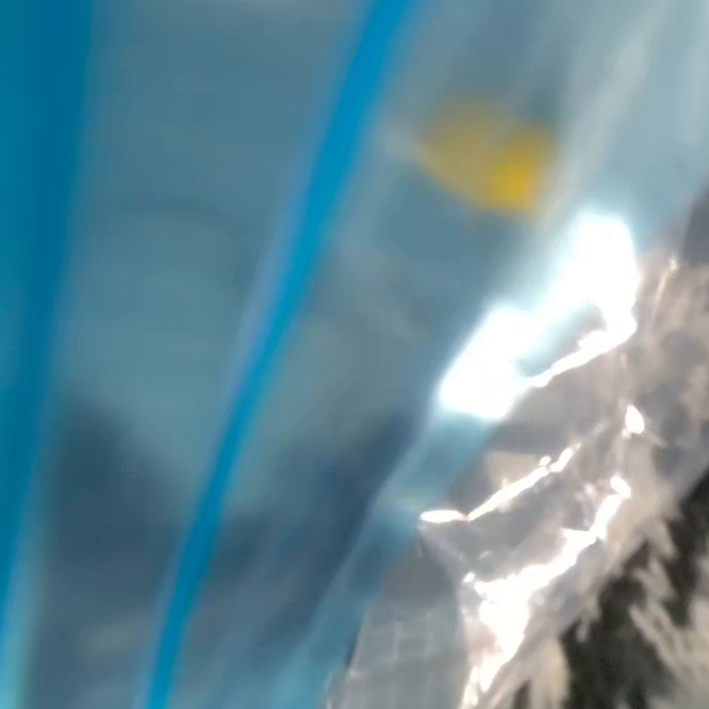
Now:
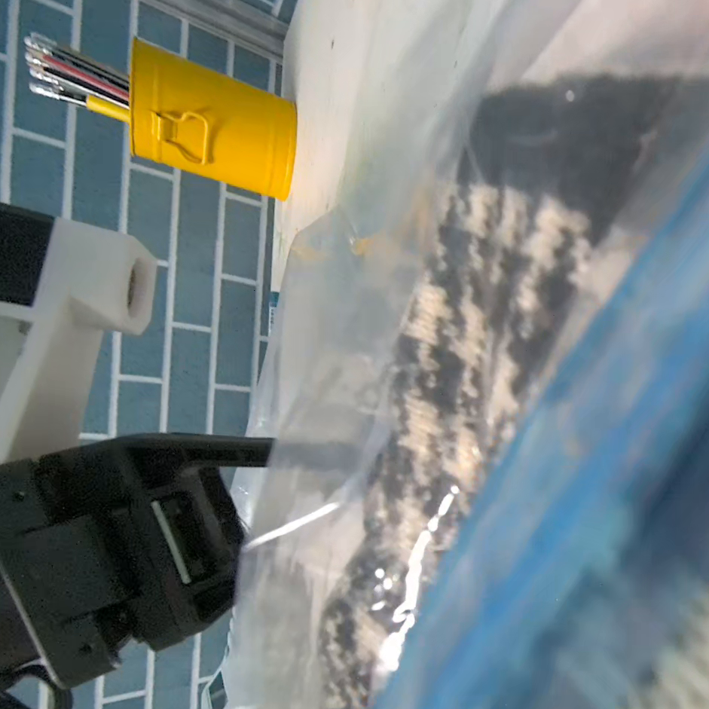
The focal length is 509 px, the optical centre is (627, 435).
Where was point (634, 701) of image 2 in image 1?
moved
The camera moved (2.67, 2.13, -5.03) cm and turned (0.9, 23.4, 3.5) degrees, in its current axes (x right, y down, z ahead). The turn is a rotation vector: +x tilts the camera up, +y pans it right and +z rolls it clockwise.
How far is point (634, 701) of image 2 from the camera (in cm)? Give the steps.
In image 1: it moved, so can't triangulate
Depth by eye ≈ 5.7 cm
